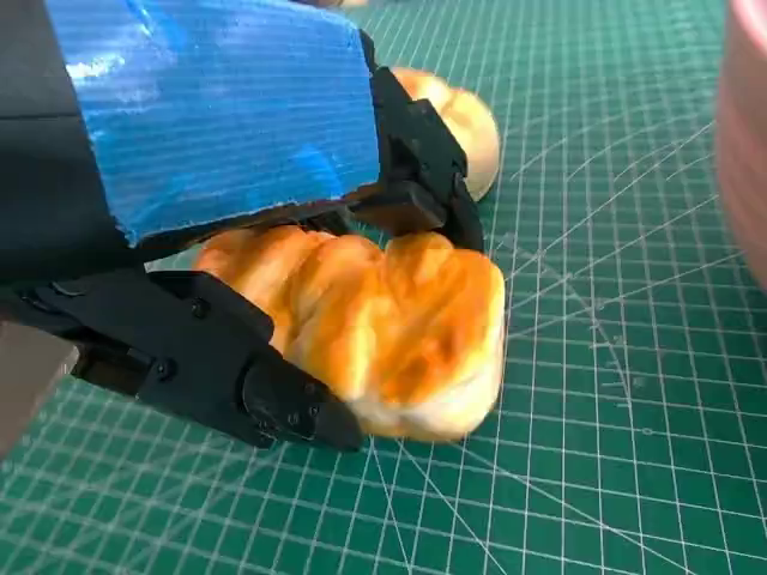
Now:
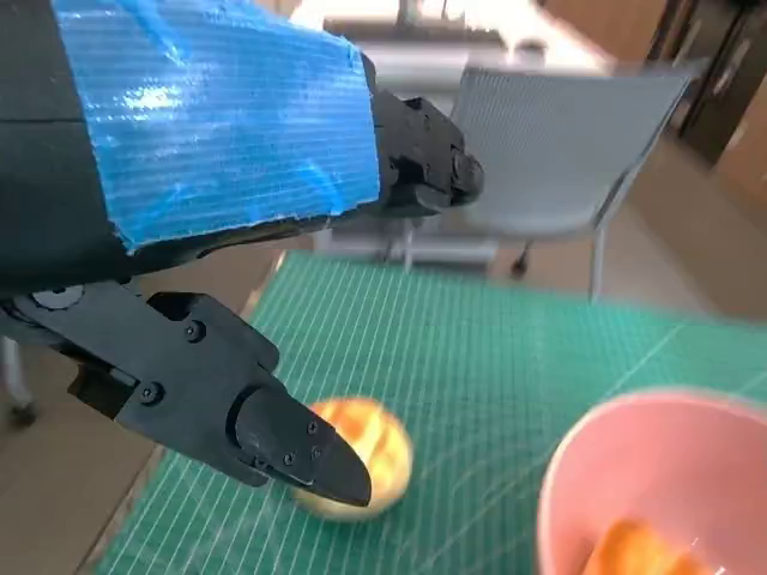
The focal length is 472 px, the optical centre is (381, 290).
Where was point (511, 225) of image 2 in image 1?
out of view
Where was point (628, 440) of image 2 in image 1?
out of view
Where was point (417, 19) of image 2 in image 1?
out of view
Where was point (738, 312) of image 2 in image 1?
out of view
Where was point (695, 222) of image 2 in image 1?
out of view
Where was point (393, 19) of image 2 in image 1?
out of view
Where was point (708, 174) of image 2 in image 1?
out of view
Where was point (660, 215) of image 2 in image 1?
out of view
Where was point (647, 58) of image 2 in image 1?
out of view
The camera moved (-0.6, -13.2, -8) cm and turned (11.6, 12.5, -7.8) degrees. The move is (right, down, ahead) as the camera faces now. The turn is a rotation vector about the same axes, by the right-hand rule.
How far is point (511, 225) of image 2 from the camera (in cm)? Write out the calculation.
Same point in image 1: out of view, so can't triangulate
Depth ≈ 101.1 cm
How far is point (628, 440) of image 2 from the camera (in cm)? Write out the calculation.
Same point in image 1: out of view, so can't triangulate
Depth ≈ 25.9 cm
